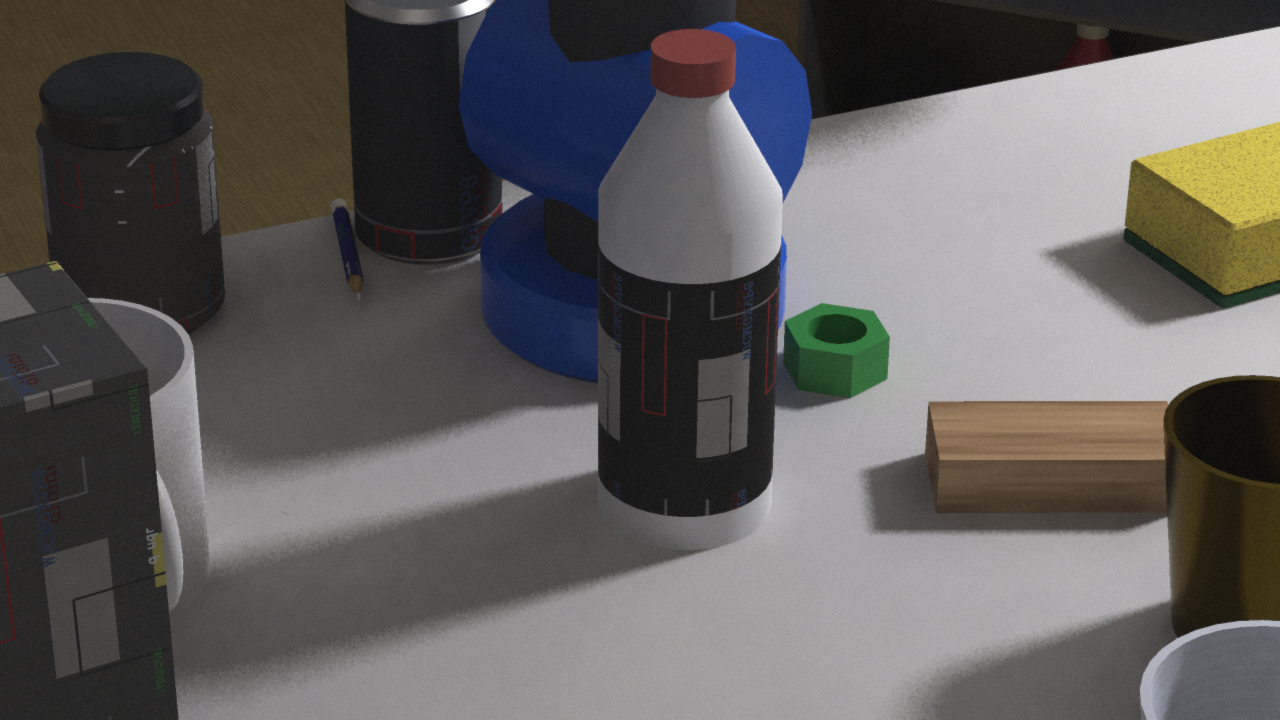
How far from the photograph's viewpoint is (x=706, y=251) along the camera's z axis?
3.408 ft

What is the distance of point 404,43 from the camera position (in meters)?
1.236

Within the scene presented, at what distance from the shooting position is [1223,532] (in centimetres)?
100.8

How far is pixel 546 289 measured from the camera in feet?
3.949

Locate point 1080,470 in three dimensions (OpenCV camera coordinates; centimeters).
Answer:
(16.8, 4.2, 111.8)

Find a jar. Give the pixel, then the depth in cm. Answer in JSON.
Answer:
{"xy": [133, 183], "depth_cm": 118.5}

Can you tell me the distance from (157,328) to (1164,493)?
0.386 meters

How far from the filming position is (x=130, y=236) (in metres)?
1.197

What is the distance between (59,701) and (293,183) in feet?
6.683

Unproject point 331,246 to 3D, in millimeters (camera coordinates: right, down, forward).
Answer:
(-138, -51, 1308)

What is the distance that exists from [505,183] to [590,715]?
1.331ft

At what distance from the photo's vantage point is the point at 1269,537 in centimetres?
100.2

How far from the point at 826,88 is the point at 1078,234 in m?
1.512

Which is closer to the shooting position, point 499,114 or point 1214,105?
point 499,114

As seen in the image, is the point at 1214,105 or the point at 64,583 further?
the point at 1214,105

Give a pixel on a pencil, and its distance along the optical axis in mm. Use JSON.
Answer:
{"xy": [347, 245], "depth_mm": 1294}

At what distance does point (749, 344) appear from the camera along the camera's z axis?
1067mm

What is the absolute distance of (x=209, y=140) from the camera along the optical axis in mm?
1208
